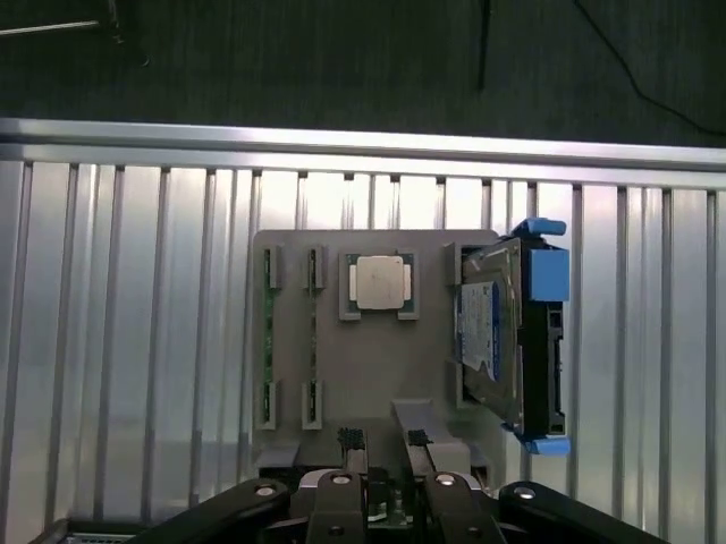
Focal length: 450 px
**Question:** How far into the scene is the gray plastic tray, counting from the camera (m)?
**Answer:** 0.372

